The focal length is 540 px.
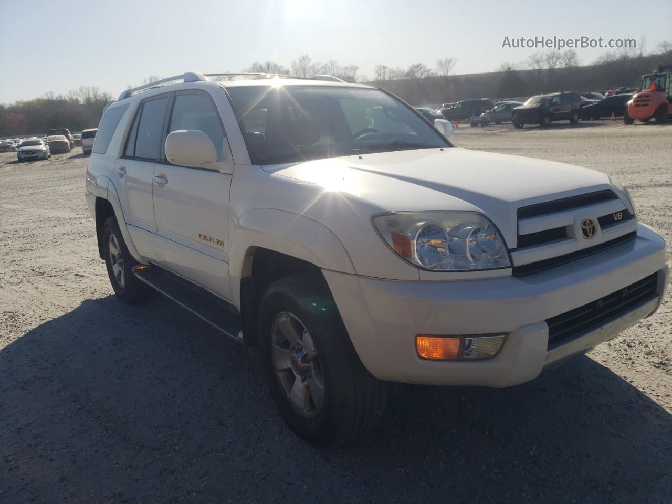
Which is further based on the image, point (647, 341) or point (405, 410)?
point (647, 341)

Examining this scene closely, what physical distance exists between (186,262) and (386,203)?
198cm

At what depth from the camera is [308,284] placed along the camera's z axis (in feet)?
8.74

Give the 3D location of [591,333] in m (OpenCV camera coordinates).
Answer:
(1.18, 0.37, 2.49)

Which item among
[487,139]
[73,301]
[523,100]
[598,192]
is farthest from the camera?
[523,100]

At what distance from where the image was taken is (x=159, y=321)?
4898mm

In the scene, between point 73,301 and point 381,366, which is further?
point 73,301

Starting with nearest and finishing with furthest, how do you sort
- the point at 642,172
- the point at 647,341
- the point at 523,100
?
the point at 647,341, the point at 642,172, the point at 523,100

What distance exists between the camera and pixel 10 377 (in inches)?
154

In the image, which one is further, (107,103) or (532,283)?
(107,103)

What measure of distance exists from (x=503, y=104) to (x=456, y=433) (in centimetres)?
3790

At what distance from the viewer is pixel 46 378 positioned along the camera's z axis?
152 inches

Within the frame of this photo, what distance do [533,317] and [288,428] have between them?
1.54 m

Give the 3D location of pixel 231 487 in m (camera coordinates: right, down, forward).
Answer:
(-0.51, 1.14, 2.62)

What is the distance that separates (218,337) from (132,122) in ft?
7.00

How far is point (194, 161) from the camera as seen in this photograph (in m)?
3.22

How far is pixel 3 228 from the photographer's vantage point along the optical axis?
386 inches

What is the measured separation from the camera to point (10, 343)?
4.56 meters

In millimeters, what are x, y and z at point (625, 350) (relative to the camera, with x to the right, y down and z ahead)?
(1953, 669, 3656)

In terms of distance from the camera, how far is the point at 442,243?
7.57 ft

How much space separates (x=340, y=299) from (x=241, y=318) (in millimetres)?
1042

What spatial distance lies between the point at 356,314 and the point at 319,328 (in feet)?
0.82

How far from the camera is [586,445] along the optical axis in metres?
2.74
